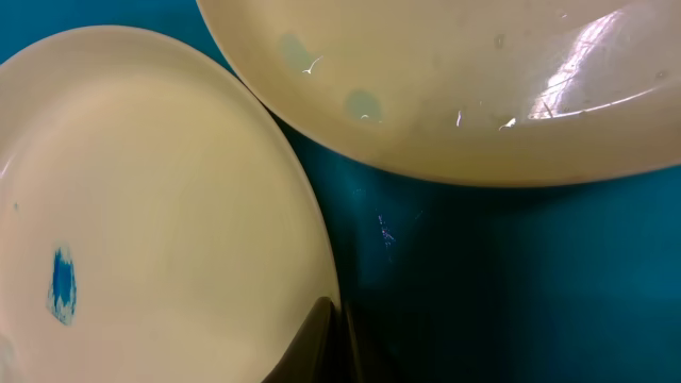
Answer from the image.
In terms of distance to the camera, which is greater: point (581, 109) or the yellow-green plate at (139, 192)?
1: the yellow-green plate at (139, 192)
2: point (581, 109)
Answer:
1
camera to the turquoise tray at (480, 278) distance pls
1: 3.3 cm
2: 9.9 cm
3: 4.8 cm
4: 6.9 cm
Answer:
2
What's the camera depth reading for point (575, 212)?
1: 13.3 cm
2: 9.3 cm
Answer:
2
Estimate the distance from the camera to point (321, 336).
1: 2.8 cm
2: 7.0 cm
3: 11.0 cm
4: 4.5 cm
Answer:
2
